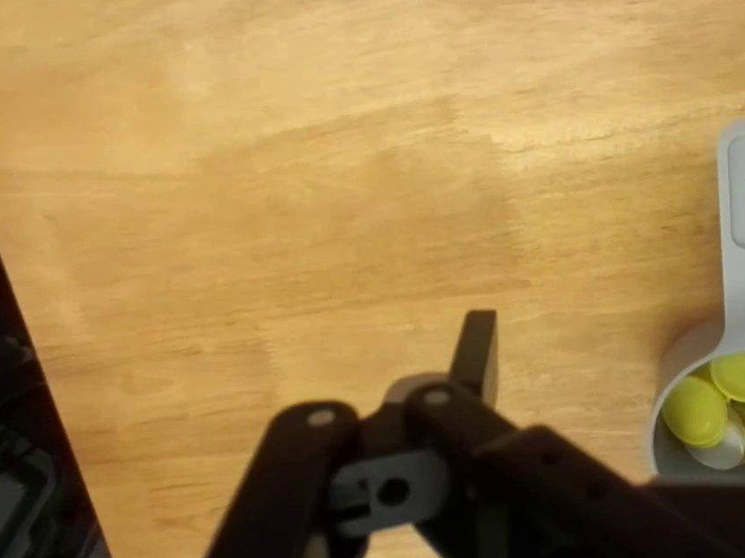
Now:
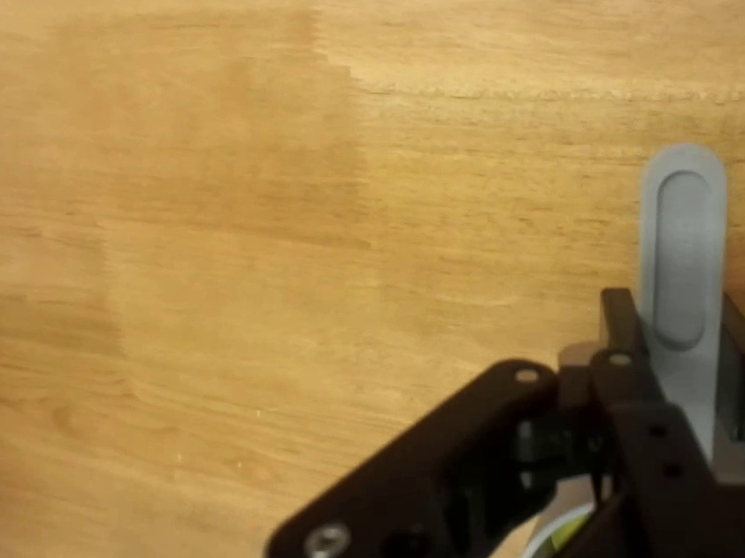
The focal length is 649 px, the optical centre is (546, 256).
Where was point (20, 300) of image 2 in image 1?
[182, 418]
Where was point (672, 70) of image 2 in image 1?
out of view
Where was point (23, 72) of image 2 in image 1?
[169, 207]
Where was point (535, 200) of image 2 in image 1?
[673, 208]
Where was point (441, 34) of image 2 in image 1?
[569, 91]
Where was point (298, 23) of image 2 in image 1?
[438, 108]
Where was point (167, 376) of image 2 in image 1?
hidden
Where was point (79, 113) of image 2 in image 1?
[230, 231]
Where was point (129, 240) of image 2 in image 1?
[292, 334]
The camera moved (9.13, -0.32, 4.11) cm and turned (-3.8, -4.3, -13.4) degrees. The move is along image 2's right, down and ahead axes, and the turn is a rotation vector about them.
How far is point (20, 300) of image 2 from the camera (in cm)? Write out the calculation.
In image 1: (182, 418)
Lens distortion: small
Without the rotation = (182, 418) rotated by (3.8, 4.3, 13.4) degrees = (225, 290)
Shift in x = 225 - 20 = 205 px
Pixels from centre = 225 - 546 = -321 px
Depth = (focal length * move right - pixels from centre * move ahead) / shift = (649 * 9.13 - (-321) * 4.11) / 205 = (5925.37 - (-1319.31)) / 205 = 7244.68 / 205 = 35.3 cm
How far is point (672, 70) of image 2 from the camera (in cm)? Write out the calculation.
In image 1: out of view, so can't triangulate
Depth by eye ≈ 22.6 cm
